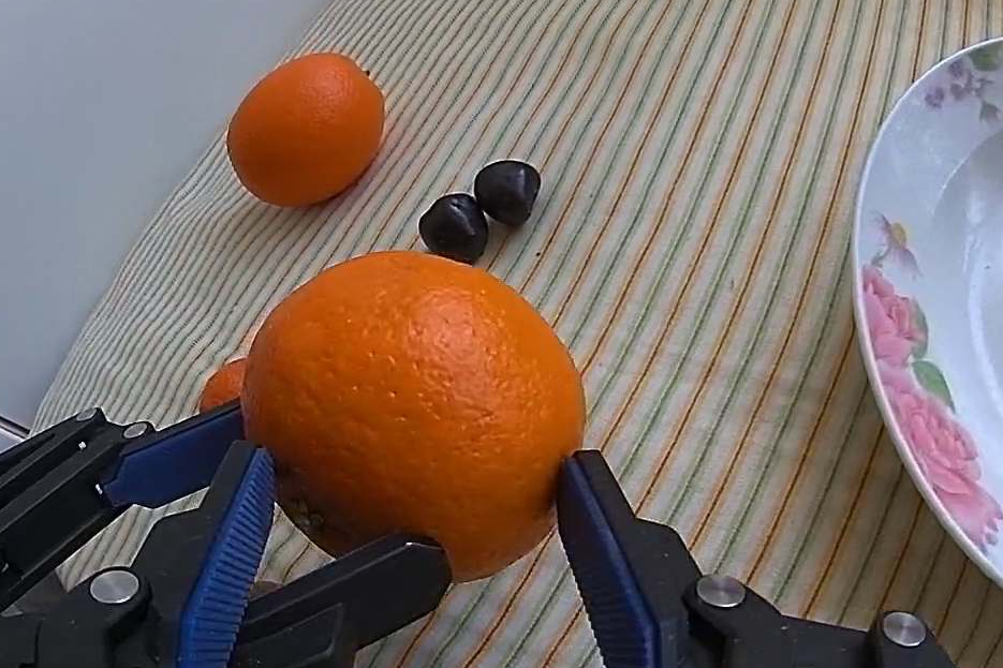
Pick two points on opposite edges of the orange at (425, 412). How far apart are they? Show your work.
Real span: about 6.4 cm
Edge pixels: (245, 376), (580, 444)
Span in the image = sqrt((580 - 245)^2 + (444 - 376)^2) = 342 px
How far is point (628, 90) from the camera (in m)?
0.248
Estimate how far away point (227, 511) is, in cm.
9.3
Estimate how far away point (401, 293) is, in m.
0.118
